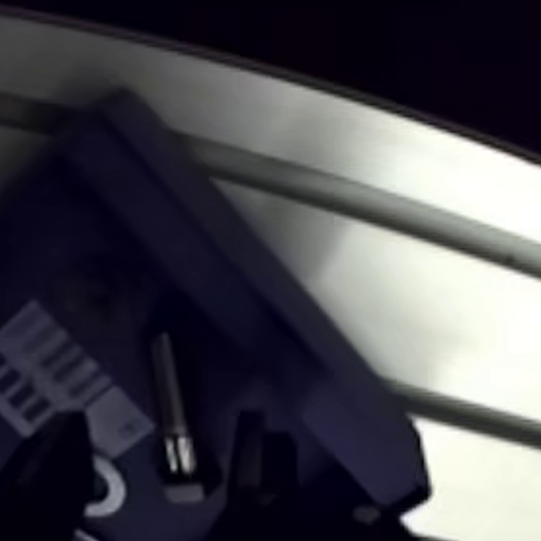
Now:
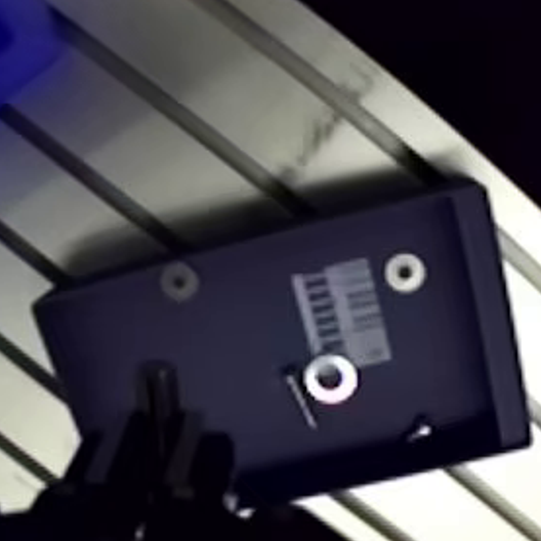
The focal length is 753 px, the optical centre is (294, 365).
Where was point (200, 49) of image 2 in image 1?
out of view
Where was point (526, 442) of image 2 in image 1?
[424, 488]
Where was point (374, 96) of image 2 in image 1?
out of view
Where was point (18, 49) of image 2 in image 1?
out of view
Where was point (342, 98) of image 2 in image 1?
out of view
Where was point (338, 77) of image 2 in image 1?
out of view
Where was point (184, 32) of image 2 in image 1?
out of view
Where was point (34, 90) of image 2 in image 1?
out of view
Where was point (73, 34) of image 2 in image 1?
out of view
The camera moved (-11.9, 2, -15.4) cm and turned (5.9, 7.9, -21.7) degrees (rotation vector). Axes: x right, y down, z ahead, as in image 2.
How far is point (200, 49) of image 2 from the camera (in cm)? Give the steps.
Match in image 1: out of view, so can't triangulate
Depth ≈ 31.3 cm
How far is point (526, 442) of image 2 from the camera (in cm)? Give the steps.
Match in image 1: (424, 488)
Lens distortion: too large to triangulate
Depth ≈ 33.9 cm
